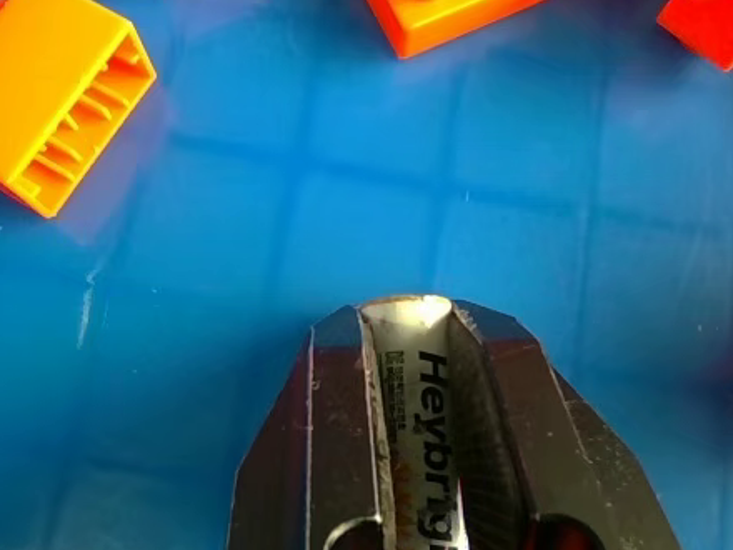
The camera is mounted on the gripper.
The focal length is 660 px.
(1) How much distance separates the camera from the point at [622, 14]? (in inches) Leave out the unit.
Solution: 5.2
(2) the point at [420, 480] further than 5 inches from cam
Yes or no?
Solution: no
(3) What's the depth of the point at [349, 314] in this frame? (in inches) Leave out the unit.
Solution: 3.7
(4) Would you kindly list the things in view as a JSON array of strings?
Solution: ["dark gripper jaws", "pale object with black lettering", "yellow-orange hollow block", "orange block", "red block"]
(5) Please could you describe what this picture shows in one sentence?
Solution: Dark gripper jaws hold a pale object with black lettering above a shiny blue surface, with yellow-orange, orange and red plastic pieces along the top edge.
(6) Estimate the distance that separates the point at [360, 427] and the point at [420, 480]. (in inches) Leave out the unit.
Solution: 1.0
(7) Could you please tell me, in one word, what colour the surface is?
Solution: Blue
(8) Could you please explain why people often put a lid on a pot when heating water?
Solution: A lid keeps heat and steam in, so the water boils sooner.
